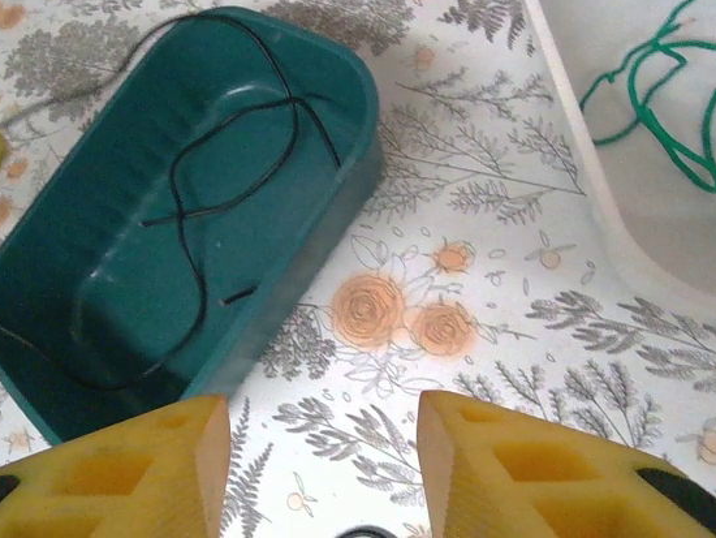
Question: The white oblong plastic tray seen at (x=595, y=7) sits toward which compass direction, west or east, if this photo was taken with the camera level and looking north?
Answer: east

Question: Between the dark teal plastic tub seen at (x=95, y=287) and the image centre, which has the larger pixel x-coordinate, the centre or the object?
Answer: the centre

